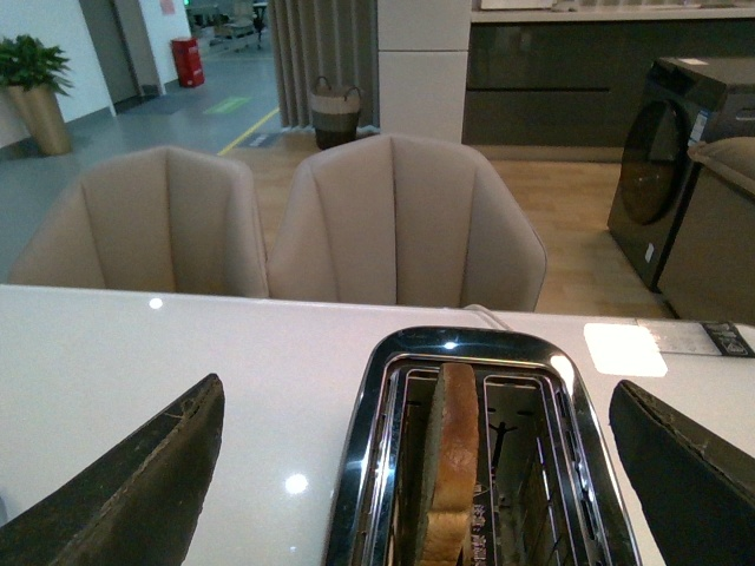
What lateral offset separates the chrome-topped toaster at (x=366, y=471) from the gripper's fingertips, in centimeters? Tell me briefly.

1.5 centimetres to the left or so.

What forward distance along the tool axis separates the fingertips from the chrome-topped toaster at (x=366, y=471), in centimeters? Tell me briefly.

10.1 centimetres or so.

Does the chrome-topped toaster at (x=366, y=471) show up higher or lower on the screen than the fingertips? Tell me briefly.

In the camera image, the chrome-topped toaster at (x=366, y=471) appears lower than the fingertips.

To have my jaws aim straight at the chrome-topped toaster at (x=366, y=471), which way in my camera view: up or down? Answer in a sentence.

It's down.

